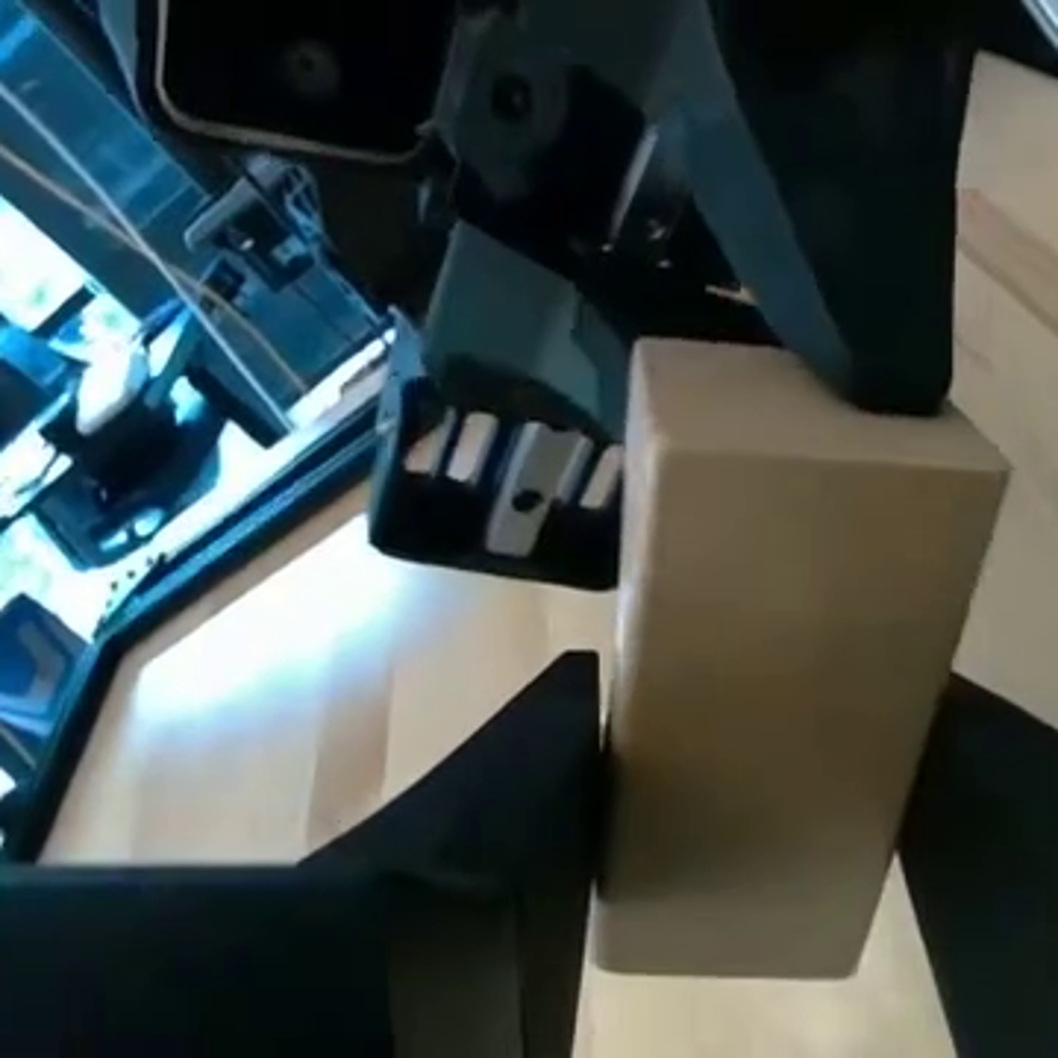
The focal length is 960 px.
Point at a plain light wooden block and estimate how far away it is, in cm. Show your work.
Location: (789, 648)
Endpoints: (618, 654), (947, 676)
Apparent span = sqrt((947 - 618)^2 + (676 - 654)^2) = 330 px
Physical span ≈ 2.9 cm
Distance from the camera = focal length * physical span / apparent span = 960 * 2.9 / 330 = 8.4 cm
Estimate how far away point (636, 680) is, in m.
0.083
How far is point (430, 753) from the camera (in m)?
0.400
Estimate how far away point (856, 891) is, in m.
0.095
